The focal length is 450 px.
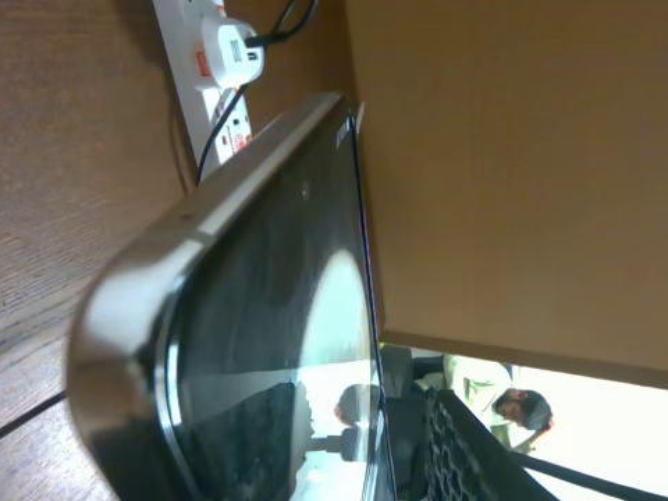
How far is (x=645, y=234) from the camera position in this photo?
61.7 centimetres

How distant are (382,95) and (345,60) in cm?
7.8

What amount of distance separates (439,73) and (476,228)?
253 mm

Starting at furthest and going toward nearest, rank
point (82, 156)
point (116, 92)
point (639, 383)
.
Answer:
point (639, 383) > point (116, 92) > point (82, 156)

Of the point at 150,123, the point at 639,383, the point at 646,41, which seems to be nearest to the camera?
the point at 150,123

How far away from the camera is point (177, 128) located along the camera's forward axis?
38.0cm

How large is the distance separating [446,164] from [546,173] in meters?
0.153

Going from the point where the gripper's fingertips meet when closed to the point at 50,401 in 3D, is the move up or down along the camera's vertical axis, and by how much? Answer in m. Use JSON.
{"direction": "down", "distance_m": 0.058}

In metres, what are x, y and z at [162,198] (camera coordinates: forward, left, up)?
(0.367, 0.134, 0.041)

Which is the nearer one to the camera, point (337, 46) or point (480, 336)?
point (337, 46)

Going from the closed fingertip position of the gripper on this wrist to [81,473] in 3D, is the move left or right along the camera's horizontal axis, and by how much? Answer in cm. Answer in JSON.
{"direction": "left", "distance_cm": 17.2}

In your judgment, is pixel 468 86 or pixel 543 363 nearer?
pixel 468 86

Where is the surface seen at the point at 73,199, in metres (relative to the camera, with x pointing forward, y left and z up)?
(0.301, 0.165, 0.032)

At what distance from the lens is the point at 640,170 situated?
1.934 feet

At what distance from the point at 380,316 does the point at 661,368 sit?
0.489 m

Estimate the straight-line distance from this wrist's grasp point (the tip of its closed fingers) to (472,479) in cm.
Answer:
3.4

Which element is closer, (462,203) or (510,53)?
(510,53)

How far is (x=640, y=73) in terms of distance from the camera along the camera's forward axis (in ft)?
1.809

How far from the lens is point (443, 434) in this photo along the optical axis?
0.278 ft

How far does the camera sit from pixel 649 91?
0.554m

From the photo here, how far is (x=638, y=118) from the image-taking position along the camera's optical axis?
57.0 cm

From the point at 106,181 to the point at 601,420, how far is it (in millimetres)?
2925

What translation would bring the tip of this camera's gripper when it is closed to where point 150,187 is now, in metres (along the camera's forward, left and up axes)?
(0.262, 0.146, 0.082)

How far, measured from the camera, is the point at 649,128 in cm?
56.8

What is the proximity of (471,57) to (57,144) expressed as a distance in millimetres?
551

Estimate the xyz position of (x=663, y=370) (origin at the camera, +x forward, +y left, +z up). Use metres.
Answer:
(0.676, -0.528, -0.194)

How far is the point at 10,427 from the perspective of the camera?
269 millimetres
